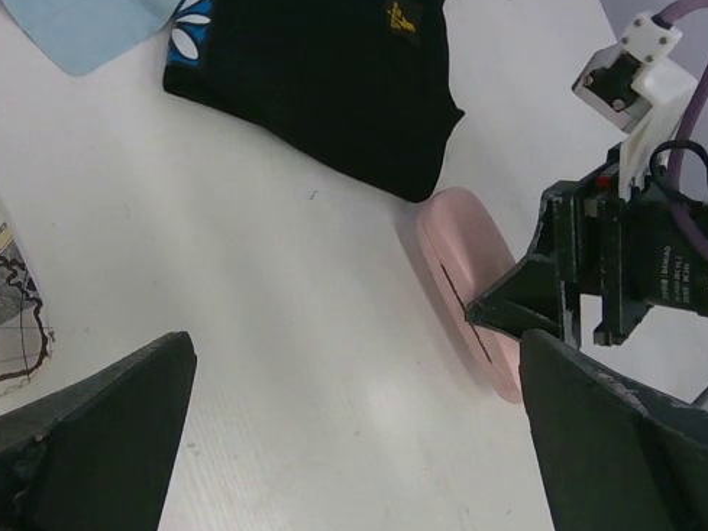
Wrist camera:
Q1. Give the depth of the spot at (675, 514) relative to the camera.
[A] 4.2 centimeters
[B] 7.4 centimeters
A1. [B] 7.4 centimeters

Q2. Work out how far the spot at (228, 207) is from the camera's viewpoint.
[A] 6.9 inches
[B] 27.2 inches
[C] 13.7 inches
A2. [C] 13.7 inches

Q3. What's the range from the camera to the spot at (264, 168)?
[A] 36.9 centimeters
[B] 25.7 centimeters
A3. [A] 36.9 centimeters

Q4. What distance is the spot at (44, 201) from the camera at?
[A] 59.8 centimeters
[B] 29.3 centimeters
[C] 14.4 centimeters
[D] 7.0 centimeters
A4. [B] 29.3 centimeters

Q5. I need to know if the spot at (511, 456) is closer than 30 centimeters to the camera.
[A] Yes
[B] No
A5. [B] No

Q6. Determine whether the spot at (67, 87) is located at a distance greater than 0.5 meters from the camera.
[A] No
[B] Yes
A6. [A] No

